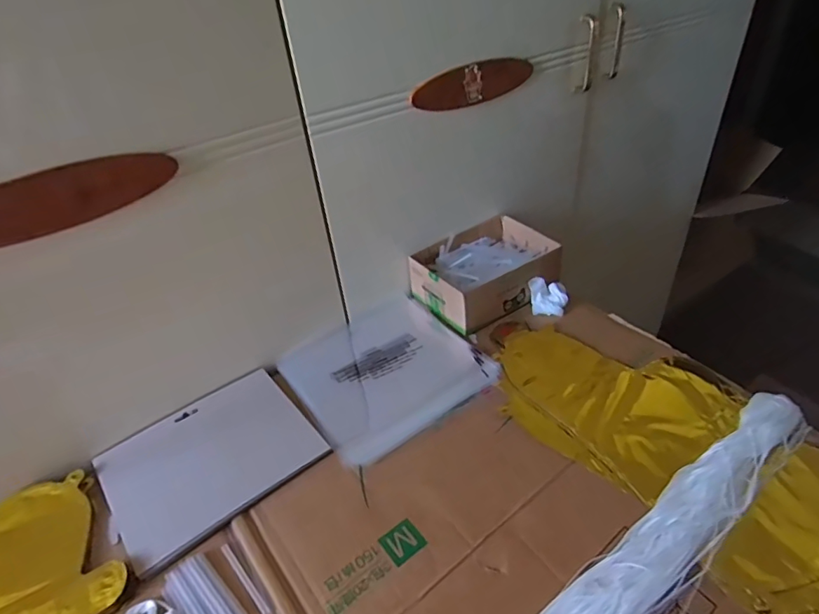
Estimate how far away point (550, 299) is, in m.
0.69
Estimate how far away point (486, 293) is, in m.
0.70
